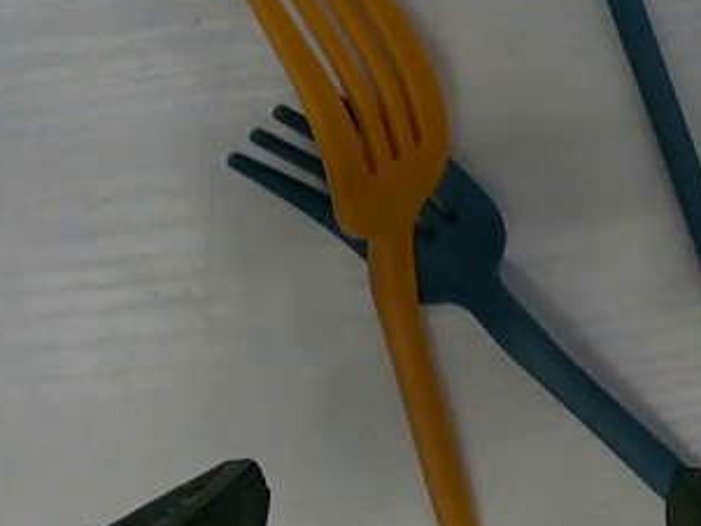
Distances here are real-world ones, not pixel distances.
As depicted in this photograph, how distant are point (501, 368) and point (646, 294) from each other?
29mm

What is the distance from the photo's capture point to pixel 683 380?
16.1 centimetres

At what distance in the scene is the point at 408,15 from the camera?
5.19 inches

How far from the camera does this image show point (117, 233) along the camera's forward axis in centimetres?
15.2

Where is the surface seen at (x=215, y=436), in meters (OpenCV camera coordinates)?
(-0.025, 0.032, 0.173)

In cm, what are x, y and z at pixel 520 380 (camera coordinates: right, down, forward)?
(3.1, 2.1, 16.3)

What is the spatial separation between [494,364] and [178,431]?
0.06 meters

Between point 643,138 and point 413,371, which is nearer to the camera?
point 643,138

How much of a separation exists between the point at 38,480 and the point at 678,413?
0.12 m

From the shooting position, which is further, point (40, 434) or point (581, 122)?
point (40, 434)

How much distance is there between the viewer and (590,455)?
0.17m

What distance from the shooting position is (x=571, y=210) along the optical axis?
0.477 feet

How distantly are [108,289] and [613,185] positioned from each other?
8.4 centimetres

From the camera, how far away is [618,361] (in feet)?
0.53

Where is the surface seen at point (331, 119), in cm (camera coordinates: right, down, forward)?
(-0.2, -2.0, 13.6)

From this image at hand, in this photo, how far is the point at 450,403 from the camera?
16.7 centimetres

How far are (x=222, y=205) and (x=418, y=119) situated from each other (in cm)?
3.4

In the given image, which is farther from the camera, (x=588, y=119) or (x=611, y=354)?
(x=611, y=354)

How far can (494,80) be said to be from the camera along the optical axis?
0.445ft

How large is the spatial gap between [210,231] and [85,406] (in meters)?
0.04

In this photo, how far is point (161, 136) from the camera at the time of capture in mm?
143
